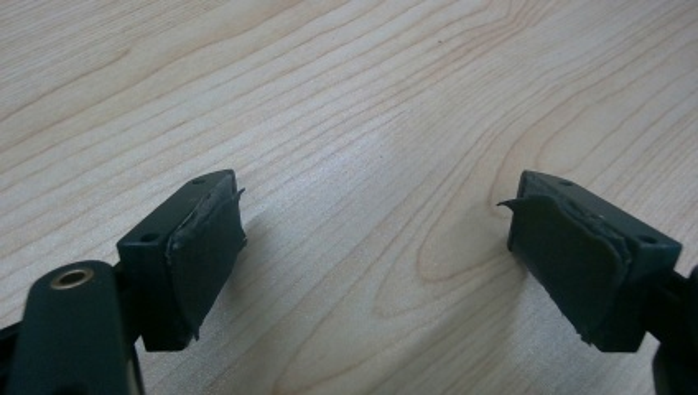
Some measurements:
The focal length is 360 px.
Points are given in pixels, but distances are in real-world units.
The estimated distance from the spot at pixel (484, 58) to the spot at pixel (27, 139) is 16 cm.
Comparing the spot at pixel (216, 315) with the spot at pixel (486, 79), the object at greater depth is the spot at pixel (486, 79).
From the lens, the spot at pixel (484, 58) is about 13 cm away.
The range from the camera to the spot at pixel (562, 139) is 12 cm.
Relative to the camera, the spot at pixel (425, 148) sits at a depth of 12 cm.
Between the spot at pixel (216, 315) and the spot at pixel (529, 165), the distance is 10 cm.
